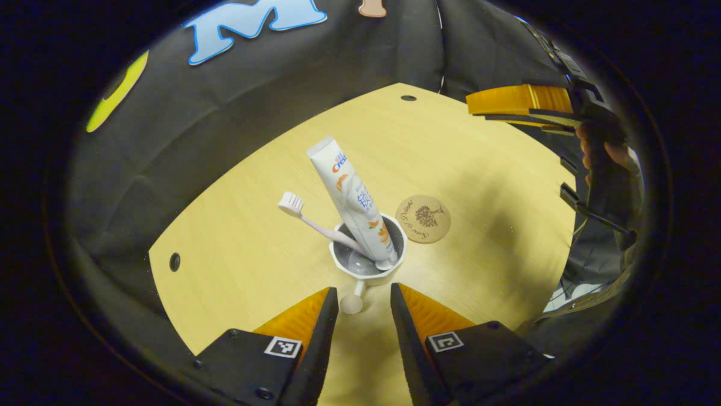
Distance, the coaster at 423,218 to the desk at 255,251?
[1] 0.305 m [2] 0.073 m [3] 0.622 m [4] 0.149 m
1
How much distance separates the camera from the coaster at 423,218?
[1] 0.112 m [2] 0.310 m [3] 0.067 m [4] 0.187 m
2
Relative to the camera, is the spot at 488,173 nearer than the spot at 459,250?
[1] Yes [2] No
2
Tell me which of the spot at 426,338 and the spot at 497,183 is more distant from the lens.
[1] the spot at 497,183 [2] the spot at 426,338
1
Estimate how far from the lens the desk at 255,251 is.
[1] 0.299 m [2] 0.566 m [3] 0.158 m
1
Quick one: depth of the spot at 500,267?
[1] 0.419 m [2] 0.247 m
2
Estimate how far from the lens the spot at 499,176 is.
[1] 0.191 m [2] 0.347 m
2
